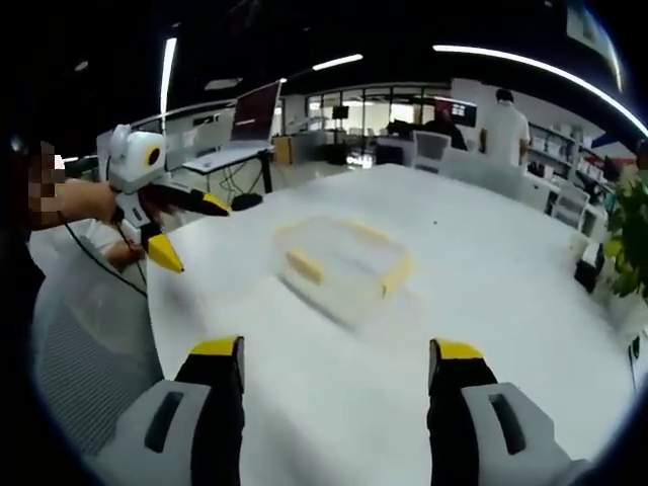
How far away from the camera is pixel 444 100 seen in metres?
2.32

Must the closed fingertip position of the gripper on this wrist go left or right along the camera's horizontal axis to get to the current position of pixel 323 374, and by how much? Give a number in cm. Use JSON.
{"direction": "left", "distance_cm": 2.1}

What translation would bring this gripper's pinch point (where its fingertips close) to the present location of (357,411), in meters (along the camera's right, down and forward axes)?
(0.011, 0.097, 0.026)

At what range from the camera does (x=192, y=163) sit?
2.080 feet

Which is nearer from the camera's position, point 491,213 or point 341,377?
point 341,377

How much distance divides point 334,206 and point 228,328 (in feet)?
1.35

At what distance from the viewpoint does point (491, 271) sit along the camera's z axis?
0.31m

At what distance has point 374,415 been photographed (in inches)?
5.85

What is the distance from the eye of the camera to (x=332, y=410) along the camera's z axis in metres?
0.16

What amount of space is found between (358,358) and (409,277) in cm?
15.7

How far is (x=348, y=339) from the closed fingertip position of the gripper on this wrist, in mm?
111

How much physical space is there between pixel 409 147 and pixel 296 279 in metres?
4.34

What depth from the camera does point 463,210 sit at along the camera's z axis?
1.814ft

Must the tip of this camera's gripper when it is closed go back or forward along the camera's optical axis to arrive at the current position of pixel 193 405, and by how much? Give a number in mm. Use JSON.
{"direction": "back", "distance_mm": 84}

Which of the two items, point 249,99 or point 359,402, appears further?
point 249,99

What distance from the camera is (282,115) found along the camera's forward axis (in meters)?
5.00

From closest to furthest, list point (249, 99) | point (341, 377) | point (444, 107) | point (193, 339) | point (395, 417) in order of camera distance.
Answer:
point (395, 417) → point (341, 377) → point (193, 339) → point (249, 99) → point (444, 107)

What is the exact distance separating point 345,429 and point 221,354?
14.1 centimetres

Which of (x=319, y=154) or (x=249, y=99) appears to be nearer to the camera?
(x=249, y=99)

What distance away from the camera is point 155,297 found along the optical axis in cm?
26.8

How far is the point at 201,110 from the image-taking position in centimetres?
407.9

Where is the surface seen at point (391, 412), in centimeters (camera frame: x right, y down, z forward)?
(5.4, 15.4, 14.9)

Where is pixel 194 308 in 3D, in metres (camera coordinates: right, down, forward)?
(-0.203, 0.091, 0.258)

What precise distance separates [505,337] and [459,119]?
332.5 centimetres

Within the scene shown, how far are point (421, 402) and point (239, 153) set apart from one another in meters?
0.78

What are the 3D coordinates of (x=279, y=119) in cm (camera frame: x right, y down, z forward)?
(-143.7, -341.6, 495.7)

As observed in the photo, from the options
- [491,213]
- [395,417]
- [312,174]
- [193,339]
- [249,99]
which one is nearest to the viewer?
[395,417]
